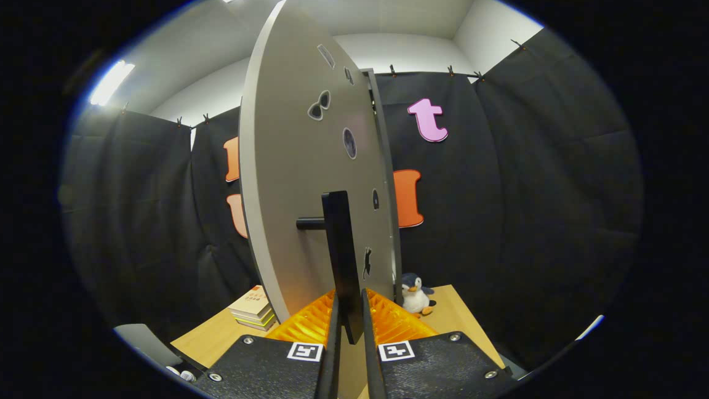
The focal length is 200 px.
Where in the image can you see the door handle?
(341,254)

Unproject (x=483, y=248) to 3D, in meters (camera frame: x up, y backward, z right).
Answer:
(-0.263, -0.801, 0.622)

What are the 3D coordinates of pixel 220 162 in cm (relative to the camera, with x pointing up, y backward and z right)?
(25.8, -96.9, -78.1)

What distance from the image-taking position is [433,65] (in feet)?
2.757

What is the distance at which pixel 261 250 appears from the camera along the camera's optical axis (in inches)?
4.05

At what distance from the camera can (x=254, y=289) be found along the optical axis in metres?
0.745

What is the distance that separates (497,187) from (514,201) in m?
0.115

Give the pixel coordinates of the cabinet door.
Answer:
(298, 180)

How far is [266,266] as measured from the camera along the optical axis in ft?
0.339

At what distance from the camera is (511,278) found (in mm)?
721

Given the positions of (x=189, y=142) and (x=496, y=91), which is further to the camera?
(x=189, y=142)

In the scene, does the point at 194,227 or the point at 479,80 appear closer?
the point at 479,80

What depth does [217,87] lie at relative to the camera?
106.7 centimetres

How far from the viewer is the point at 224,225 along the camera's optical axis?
975mm

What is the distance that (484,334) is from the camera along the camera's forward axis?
0.401 m

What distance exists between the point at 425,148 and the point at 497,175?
39.0cm

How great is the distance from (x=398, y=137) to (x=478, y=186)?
0.453 metres

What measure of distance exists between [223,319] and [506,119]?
1698mm
